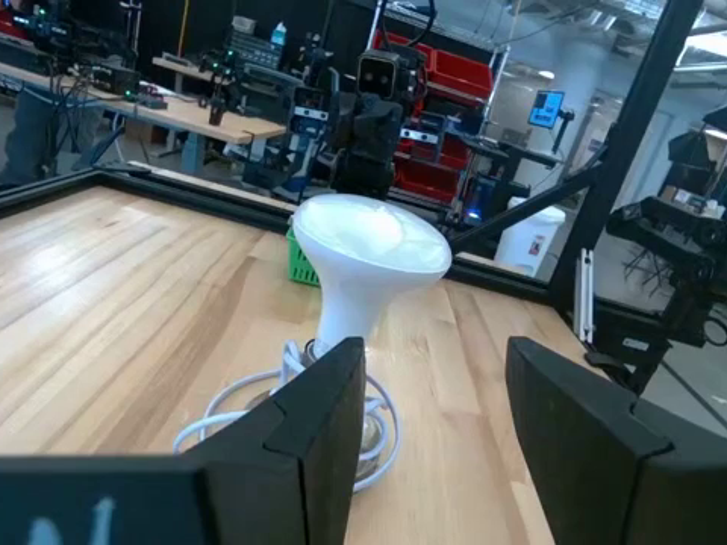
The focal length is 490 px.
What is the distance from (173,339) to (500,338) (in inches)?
15.11

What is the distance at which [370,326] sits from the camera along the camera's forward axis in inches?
11.17

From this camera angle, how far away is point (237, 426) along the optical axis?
0.067 meters

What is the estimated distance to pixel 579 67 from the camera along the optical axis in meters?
4.316

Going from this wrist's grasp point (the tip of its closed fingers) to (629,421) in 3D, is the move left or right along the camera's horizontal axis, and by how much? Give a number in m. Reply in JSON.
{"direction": "right", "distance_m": 0.020}

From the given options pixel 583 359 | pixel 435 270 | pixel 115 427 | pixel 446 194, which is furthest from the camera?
pixel 446 194

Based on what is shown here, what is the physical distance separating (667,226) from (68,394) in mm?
882

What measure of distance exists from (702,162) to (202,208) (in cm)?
486.9

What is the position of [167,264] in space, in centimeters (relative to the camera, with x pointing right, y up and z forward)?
(-21.6, 0.9, 55.8)

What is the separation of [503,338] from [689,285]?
1.354 feet

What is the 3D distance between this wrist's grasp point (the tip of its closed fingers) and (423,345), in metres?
0.434

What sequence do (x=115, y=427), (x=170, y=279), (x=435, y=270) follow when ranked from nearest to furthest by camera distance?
(x=435, y=270), (x=115, y=427), (x=170, y=279)

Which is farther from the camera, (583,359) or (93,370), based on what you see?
(583,359)

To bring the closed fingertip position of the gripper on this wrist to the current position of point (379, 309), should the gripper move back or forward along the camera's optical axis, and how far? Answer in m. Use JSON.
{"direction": "forward", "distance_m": 0.161}

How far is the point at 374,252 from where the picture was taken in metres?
0.250

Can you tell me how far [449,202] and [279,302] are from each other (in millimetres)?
3645

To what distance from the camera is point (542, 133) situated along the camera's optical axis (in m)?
3.834

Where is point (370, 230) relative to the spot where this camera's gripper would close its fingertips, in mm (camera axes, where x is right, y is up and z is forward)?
(-13, 42, 155)

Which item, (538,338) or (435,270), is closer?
(435,270)

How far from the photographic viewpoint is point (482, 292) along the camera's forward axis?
2.466ft

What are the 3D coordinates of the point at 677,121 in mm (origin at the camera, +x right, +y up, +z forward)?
(3103, 1488, 4624)

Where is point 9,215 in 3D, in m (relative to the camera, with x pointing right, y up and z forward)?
(-0.389, 0.062, 0.562)

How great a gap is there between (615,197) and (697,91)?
198.47 inches

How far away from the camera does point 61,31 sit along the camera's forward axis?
1.882m

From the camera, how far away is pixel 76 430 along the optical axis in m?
0.306

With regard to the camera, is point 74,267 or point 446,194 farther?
point 446,194

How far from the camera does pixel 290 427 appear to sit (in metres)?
0.066
